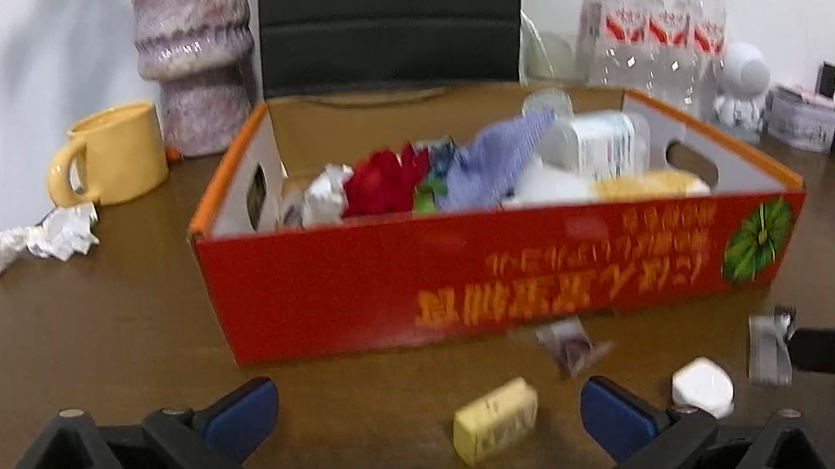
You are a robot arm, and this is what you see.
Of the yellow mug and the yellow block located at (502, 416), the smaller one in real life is the yellow block.
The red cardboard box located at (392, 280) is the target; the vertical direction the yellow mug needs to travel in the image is down.
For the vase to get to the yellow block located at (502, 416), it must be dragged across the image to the right.
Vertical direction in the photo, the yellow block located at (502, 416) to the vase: up.
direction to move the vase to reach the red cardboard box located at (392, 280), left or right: right
